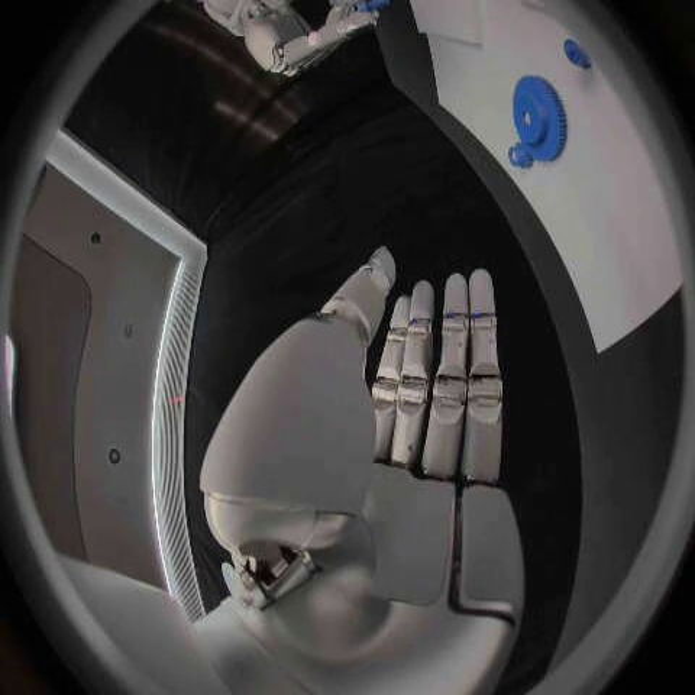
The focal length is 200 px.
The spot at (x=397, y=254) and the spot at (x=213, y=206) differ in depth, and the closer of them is the spot at (x=397, y=254).
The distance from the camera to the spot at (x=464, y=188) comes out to 0.60 m.
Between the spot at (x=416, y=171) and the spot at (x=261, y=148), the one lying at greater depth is the spot at (x=261, y=148).
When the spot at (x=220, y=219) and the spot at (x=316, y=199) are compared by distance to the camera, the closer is the spot at (x=316, y=199).
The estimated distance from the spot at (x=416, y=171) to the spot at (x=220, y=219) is 1.57 m.
